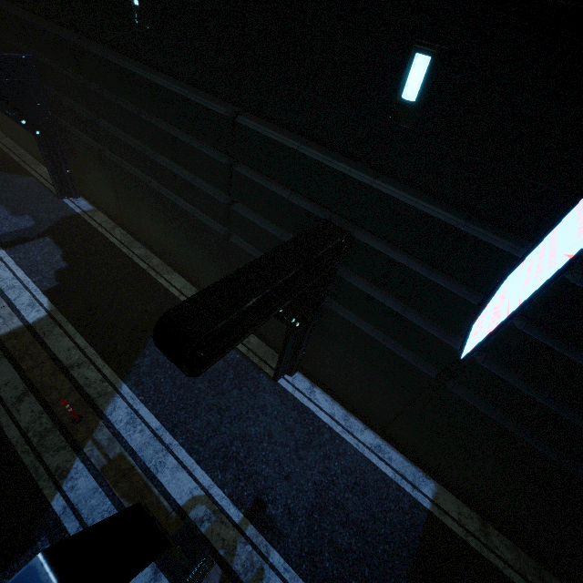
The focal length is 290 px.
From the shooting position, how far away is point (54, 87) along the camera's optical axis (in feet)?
31.3

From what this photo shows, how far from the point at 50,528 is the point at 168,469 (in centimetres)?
209

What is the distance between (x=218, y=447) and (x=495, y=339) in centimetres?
619

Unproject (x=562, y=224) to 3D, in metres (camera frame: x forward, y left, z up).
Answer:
(3.13, -2.91, 0.72)

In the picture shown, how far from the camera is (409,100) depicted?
3947 mm

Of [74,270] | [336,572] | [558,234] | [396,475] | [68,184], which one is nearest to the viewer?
[558,234]

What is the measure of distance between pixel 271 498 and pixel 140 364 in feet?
15.5

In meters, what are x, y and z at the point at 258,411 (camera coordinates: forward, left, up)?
(7.66, 0.87, -3.15)

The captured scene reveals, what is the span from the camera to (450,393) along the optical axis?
5656 millimetres

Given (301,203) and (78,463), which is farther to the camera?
(78,463)

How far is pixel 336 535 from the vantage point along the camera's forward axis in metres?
6.14

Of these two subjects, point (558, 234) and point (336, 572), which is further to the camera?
point (336, 572)

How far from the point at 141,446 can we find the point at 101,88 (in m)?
9.52

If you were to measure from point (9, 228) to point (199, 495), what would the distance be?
11.5 meters

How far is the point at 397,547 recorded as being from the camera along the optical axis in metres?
6.19

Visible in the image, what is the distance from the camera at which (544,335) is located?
13.9 ft

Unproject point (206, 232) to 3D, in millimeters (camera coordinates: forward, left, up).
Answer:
(8156, 2383, 1644)

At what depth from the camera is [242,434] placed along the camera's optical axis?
718 centimetres

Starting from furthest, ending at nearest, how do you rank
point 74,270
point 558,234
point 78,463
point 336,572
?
point 74,270 > point 78,463 > point 336,572 > point 558,234

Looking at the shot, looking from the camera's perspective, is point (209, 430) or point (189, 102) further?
point (209, 430)

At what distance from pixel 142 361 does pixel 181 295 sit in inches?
104

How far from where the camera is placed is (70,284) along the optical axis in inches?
369

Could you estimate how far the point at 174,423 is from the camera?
7.07 meters
